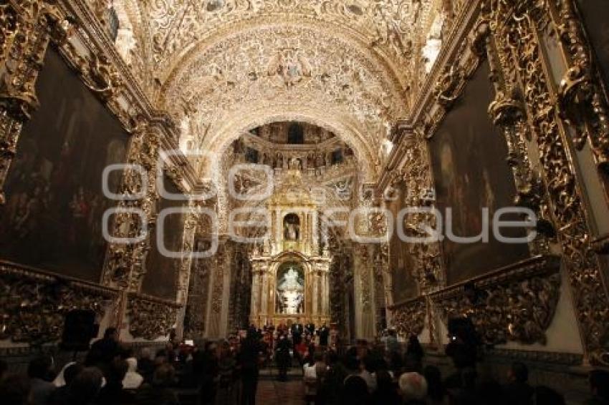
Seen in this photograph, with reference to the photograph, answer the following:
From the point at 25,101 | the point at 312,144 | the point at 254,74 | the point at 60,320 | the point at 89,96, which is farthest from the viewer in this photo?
the point at 312,144

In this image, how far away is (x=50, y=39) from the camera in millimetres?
5809

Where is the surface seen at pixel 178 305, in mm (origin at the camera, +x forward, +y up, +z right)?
(11656, -3163, -3869)

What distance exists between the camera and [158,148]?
32.3 feet

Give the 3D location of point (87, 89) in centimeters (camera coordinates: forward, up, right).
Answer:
(696, 209, -398)

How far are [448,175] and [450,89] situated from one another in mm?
1643

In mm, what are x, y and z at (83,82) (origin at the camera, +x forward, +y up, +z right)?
(6789, 2151, -3961)

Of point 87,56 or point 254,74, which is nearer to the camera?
point 87,56

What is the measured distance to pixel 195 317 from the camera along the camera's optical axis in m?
16.5

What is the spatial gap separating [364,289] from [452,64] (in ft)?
41.5

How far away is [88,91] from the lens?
7000mm

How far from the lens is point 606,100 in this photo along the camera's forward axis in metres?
3.54

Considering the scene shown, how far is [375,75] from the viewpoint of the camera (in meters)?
11.3

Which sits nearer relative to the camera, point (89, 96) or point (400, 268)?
point (89, 96)

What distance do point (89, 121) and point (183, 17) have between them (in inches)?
188

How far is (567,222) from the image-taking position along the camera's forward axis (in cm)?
409

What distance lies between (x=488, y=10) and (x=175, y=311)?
10948 millimetres

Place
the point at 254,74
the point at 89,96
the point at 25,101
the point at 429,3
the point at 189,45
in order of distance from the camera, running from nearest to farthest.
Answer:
1. the point at 25,101
2. the point at 89,96
3. the point at 429,3
4. the point at 189,45
5. the point at 254,74

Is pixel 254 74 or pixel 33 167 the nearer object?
pixel 33 167

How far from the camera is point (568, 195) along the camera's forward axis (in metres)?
4.02

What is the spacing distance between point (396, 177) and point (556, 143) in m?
7.08

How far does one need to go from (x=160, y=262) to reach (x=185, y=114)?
505cm

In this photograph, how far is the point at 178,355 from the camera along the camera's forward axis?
9289mm
